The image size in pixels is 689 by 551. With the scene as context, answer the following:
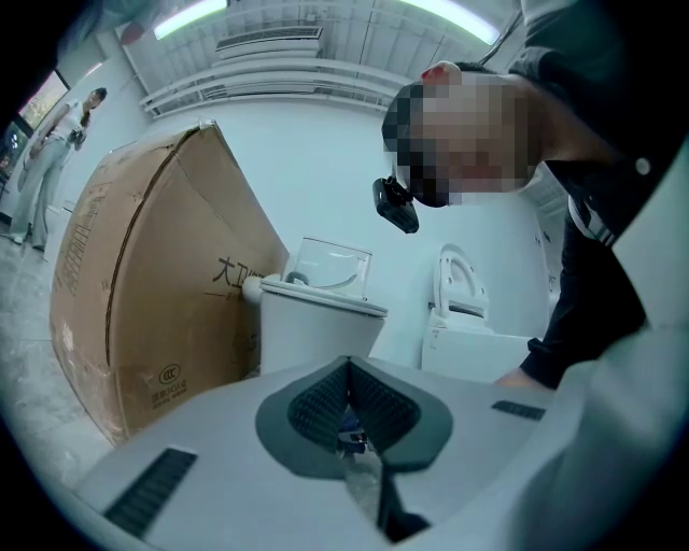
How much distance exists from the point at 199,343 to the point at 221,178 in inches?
15.15

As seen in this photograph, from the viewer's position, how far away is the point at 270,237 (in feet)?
2.030

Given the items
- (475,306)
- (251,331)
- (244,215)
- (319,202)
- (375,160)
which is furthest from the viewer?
(375,160)

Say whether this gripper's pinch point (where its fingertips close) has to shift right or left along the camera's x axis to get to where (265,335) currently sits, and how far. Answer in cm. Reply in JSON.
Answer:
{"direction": "left", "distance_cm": 19.4}

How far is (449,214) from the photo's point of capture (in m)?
1.222

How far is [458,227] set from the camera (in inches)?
47.61

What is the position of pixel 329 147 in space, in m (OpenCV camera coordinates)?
(-0.136, -1.121, 1.194)

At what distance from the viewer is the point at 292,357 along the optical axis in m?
0.320

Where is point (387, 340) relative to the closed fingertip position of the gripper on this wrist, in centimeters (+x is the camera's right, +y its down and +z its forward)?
(24.8, 34.3, 84.5)

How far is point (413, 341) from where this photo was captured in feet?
3.200

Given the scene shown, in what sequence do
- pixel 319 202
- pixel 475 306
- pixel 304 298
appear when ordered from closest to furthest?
pixel 304 298 < pixel 475 306 < pixel 319 202

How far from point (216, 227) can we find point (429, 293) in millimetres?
1169

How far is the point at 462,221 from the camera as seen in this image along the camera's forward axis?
123.4 centimetres

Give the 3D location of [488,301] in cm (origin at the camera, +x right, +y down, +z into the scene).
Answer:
(93.5, 16.5, 86.2)

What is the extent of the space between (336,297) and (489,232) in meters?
1.799

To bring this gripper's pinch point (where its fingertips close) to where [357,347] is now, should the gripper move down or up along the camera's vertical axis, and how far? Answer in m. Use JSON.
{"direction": "down", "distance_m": 0.098}

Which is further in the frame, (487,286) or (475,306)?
(487,286)

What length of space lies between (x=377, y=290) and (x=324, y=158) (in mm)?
1129

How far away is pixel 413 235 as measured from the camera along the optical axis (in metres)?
1.124

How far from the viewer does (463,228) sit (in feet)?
3.996

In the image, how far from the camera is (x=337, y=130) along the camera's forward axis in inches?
49.48

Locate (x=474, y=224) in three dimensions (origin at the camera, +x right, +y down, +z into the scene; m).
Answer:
(1.203, -0.492, 1.254)

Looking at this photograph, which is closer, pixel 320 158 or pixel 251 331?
pixel 251 331

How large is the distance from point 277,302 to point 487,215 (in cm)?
201.3

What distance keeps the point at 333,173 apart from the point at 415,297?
109.8 centimetres

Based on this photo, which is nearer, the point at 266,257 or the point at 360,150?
the point at 266,257

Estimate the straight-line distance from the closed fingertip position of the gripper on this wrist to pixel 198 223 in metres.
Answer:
0.364
